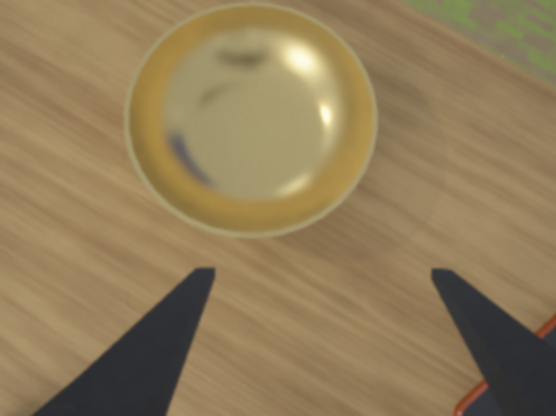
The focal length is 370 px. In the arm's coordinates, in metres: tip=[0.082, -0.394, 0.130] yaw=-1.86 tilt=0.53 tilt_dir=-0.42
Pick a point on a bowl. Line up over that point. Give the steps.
Bowl: at (250, 120)
Spot straight below the gripper: (301, 265)
Gap right in the image ≈ -0.039 m
Gap up in the image ≈ 0.103 m
Image right, in the arm's axes = (cos(yaw), sin(yaw)) = (cos(-1.86), sin(-1.86)) = (-0.285, -0.958)
Image up, in the arm's axes = (-sin(yaw), cos(yaw)) = (0.958, -0.285)
Move = gap right × image right + gap up × image up = -0.039 × (-0.285, -0.958) + 0.103 × (0.958, -0.285) = (0.110, 0.008) m
Goal = tip + move = (0.082, -0.394) + (0.110, 0.008) = (0.192, -0.386) m
Distance to move = √(0.110² + 0.008²) = 0.110 m
Lined up already (within 0.02 m)? 0.110 ≥ 0.02, so no
